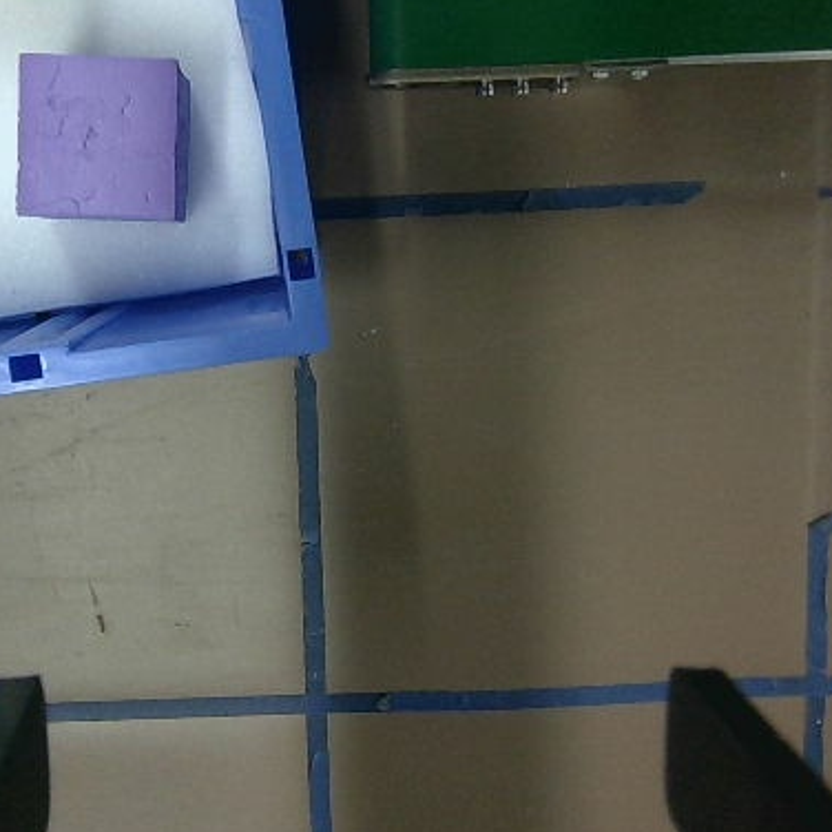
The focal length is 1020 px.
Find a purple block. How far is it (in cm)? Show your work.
Pixel: (102, 120)
Edge pixels: (21, 135), (186, 139)
Apparent size = sqrt((186 - 21)^2 + (139 - 135)^2) = 165 px
Real size: about 6.1 cm
Depth = focal length * real size / apparent size = 1020 * 6.1 / 165 = 37.7 cm
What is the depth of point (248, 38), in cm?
34.9
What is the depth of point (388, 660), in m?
0.49
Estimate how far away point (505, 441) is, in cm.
47.9
